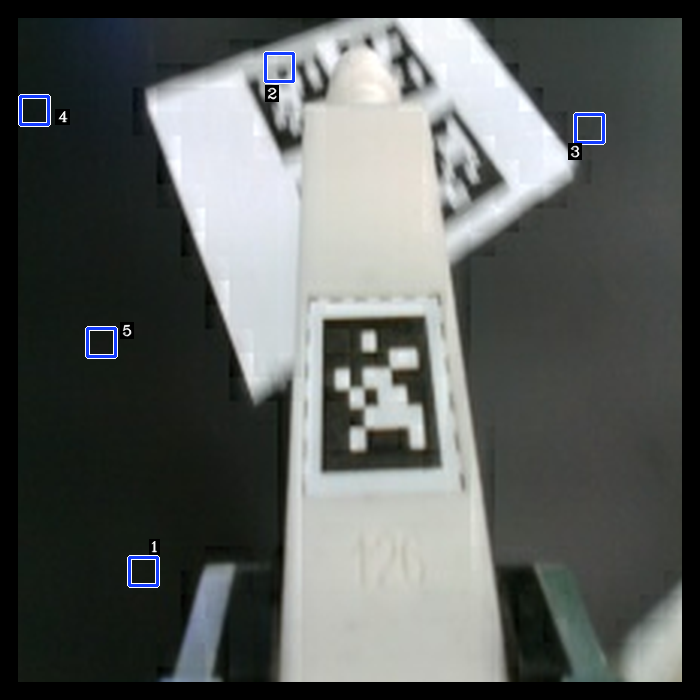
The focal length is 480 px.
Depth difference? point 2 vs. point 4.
3.6 cm
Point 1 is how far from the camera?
16.5 cm
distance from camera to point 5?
19.1 cm
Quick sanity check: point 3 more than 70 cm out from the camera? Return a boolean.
false
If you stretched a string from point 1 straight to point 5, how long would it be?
5.9 cm
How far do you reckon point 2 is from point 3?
18.4 cm
